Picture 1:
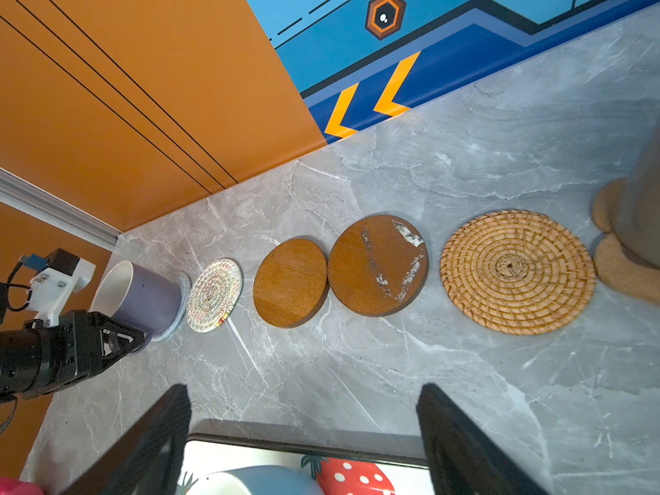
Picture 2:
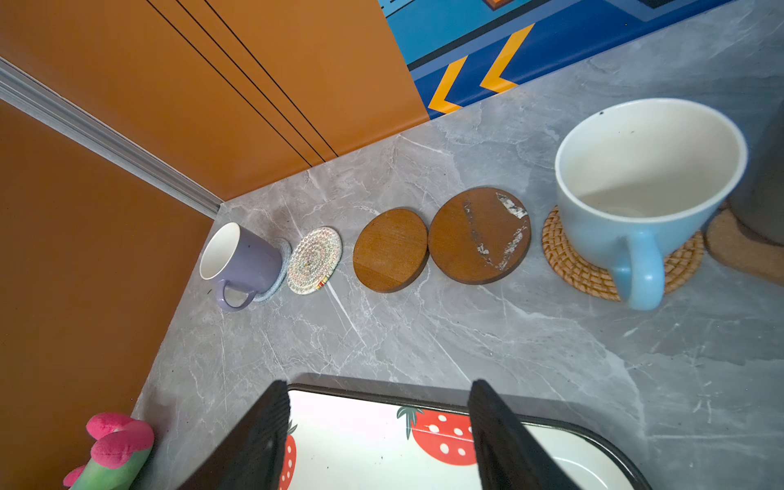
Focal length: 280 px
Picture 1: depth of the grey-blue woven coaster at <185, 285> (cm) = 45.6
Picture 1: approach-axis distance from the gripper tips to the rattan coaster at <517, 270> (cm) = 13.7
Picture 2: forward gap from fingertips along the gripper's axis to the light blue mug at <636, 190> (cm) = 14.7
